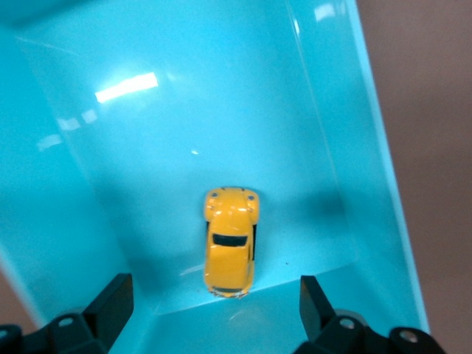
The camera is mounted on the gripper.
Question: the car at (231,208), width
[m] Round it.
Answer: 0.04m

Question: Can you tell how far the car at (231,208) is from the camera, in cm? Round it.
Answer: 24cm

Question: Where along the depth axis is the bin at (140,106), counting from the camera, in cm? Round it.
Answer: 25cm

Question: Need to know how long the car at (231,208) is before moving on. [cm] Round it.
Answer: 10cm

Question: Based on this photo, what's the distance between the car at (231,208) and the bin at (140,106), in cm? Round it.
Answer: 12cm

